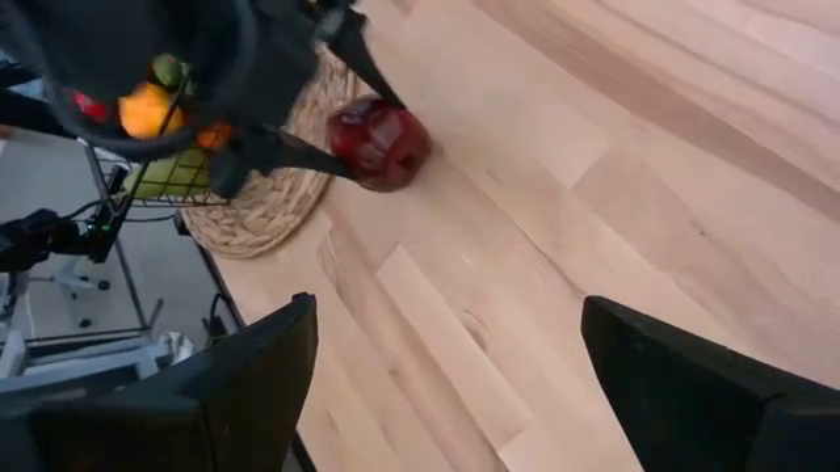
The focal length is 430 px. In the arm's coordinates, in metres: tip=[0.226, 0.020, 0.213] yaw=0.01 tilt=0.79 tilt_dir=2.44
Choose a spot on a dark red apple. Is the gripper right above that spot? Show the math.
Dark red apple: pixel (381, 142)
Where the gripper would land: (633, 299)
Error right in the picture ≈ -0.151 m
Error up in the picture ≈ 0.117 m
Picture right, in the arm's axes = (cos(yaw), sin(yaw)) = (cos(0.01), sin(0.01)) = (1.000, 0.010)
Picture up, in the arm's axes = (-sin(yaw), cos(yaw)) = (-0.010, 1.000)
Move = error right × picture right + error up × picture up = -0.151 × (1.000, 0.010) + 0.117 × (-0.010, 1.000) = (-0.152, 0.115) m
New position = tip + move = (0.226, 0.020) + (-0.152, 0.115) = (0.074, 0.135) m
Distance to move = √((-0.152)² + 0.115²) = 0.191 m
Lined up (within 0.02 m)? 0.191 ≥ 0.02, so no
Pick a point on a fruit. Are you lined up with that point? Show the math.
Fruit: pixel (145, 106)
Where the gripper would land: (633, 299)
Error right in the picture ≈ -0.400 m
Error up in the picture ≈ 0.185 m
Picture right, in the arm's axes = (cos(yaw), sin(yaw)) = (cos(0.01), sin(0.01)) = (1.000, 0.010)
Picture up, in the arm's axes = (-sin(yaw), cos(yaw)) = (-0.010, 1.000)
Move = error right × picture right + error up × picture up = -0.400 × (1.000, 0.010) + 0.185 × (-0.010, 1.000) = (-0.402, 0.181) m
New position = tip + move = (0.226, 0.020) + (-0.402, 0.181) = (-0.176, 0.201) m
Distance to move = √((-0.402)² + 0.181²) = 0.441 m
Lined up (within 0.02 m)? 0.441 ≥ 0.02, so no
